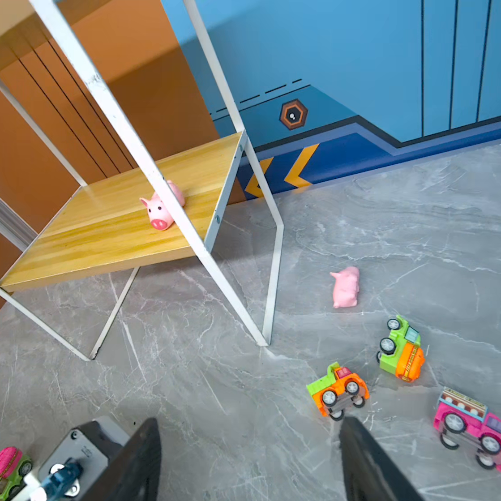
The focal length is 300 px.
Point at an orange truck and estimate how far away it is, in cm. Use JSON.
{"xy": [339, 390], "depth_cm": 26.9}
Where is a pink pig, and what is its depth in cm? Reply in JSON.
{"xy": [345, 292], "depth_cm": 33.6}
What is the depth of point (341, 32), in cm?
41.2
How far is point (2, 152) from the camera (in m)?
0.64
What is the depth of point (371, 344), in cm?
31.3
